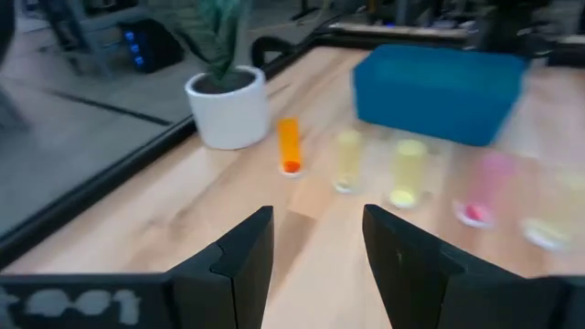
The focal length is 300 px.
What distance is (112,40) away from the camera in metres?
2.63

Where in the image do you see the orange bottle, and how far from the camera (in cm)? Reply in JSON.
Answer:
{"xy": [288, 145], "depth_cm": 31.7}

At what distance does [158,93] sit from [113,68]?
3.370ft

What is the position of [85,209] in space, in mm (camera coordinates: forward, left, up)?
(316, 226, -46)

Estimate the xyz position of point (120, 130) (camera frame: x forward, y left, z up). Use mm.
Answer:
(2070, 1230, 262)

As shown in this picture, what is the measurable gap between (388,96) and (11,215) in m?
1.92

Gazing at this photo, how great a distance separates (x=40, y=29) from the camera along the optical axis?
9.985 ft

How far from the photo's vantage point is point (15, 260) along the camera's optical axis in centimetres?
26.9

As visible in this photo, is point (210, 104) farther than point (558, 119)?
No

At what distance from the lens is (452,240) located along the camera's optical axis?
0.26 meters

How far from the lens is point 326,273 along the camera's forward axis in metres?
0.24

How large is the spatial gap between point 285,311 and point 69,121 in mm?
2691

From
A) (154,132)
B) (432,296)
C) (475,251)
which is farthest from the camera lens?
(154,132)

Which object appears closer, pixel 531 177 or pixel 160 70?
pixel 531 177

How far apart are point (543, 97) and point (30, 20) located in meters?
4.22

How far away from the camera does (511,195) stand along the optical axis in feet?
0.96

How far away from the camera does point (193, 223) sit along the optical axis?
294mm

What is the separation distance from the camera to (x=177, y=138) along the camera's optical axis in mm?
405
